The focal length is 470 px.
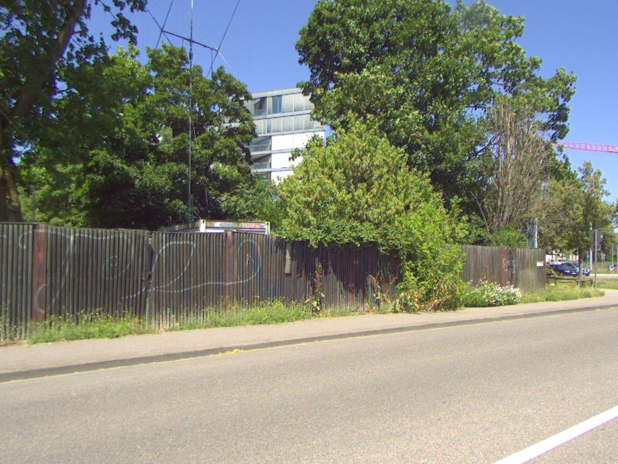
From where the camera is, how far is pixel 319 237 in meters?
12.5

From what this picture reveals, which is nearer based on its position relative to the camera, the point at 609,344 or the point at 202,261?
the point at 609,344

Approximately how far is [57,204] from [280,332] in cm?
4228

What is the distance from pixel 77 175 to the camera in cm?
2817

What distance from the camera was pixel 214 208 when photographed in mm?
36035

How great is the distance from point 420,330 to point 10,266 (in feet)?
26.8

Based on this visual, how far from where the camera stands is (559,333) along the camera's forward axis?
1021 centimetres

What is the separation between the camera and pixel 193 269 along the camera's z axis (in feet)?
34.2

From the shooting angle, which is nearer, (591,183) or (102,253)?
(102,253)

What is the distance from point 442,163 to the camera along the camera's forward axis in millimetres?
21068

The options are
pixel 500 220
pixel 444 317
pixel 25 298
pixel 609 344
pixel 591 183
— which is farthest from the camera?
pixel 591 183

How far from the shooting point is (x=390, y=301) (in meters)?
13.6

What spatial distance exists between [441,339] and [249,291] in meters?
4.56

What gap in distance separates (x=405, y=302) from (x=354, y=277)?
165 centimetres

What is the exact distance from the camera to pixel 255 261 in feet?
37.7

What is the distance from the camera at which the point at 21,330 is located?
813 cm

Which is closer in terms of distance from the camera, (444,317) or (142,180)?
(444,317)

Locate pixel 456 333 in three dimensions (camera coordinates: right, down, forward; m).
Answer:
(3.01, 2.01, 9.82)

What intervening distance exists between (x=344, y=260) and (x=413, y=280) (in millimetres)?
3007

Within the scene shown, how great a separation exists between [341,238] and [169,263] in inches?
188

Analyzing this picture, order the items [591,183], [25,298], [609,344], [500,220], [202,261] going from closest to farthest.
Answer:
[25,298] < [609,344] < [202,261] < [500,220] < [591,183]

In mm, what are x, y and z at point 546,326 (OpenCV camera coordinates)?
(5527, 2117, 11241)

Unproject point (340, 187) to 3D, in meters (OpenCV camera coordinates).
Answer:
(1.07, -1.44, 16.19)
